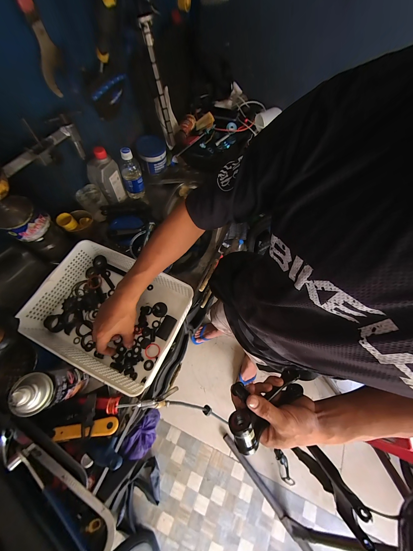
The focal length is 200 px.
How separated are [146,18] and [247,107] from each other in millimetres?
485

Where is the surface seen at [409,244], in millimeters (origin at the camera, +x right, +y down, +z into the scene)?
(156, -23, 151)

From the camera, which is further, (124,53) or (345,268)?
(124,53)

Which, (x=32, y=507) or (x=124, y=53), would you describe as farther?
(x=124, y=53)

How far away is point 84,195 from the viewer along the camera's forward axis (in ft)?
1.919

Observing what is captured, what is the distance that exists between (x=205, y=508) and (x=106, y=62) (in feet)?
5.834

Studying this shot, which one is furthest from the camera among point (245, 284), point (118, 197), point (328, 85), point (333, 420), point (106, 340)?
point (118, 197)

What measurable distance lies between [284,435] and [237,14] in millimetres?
1222

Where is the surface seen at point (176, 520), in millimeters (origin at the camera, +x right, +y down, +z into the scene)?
(-150, 1219, 976)

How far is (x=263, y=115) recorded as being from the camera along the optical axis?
0.802 m

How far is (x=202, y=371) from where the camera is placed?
125.9 cm

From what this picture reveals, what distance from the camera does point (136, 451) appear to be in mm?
997

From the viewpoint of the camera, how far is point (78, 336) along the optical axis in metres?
0.483

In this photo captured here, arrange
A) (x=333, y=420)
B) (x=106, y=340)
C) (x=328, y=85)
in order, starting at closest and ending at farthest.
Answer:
(x=328, y=85)
(x=333, y=420)
(x=106, y=340)

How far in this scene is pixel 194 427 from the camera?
3.781ft

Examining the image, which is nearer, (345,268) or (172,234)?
(345,268)

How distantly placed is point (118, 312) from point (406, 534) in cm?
82.3

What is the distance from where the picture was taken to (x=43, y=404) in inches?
12.77

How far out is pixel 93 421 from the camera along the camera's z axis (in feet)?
1.325

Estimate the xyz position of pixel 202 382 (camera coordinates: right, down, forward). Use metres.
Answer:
(-0.024, 0.676, 1.232)

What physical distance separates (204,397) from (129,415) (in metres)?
0.881

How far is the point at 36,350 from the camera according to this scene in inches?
16.05

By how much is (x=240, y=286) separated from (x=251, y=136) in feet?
2.233
